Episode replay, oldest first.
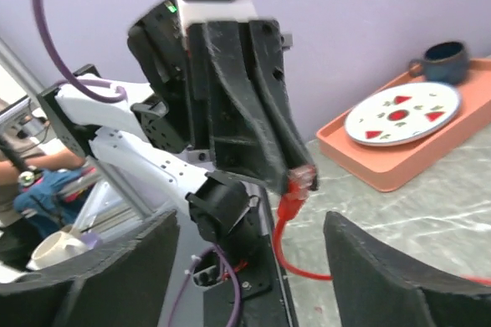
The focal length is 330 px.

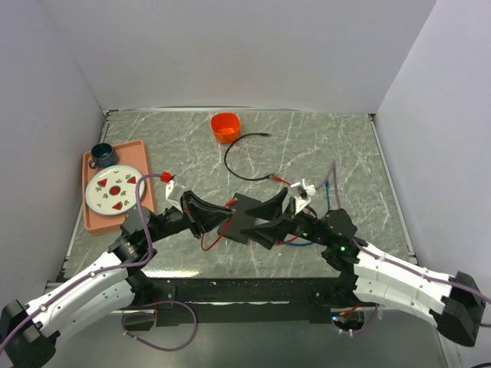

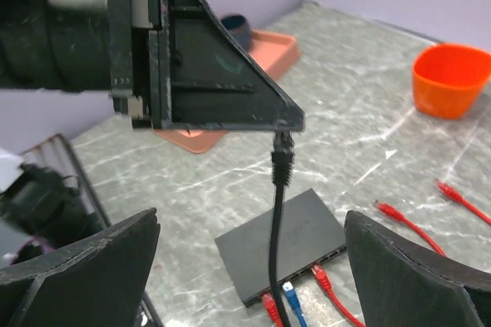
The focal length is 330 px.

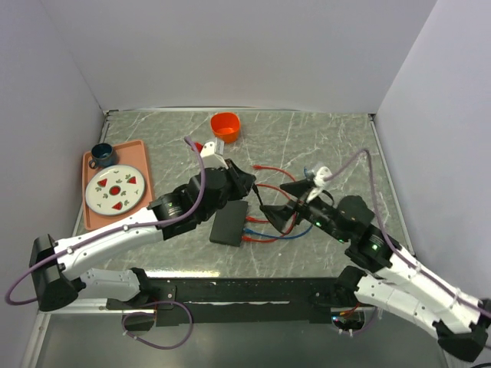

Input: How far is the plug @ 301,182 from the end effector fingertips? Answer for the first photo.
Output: 3.5 centimeters
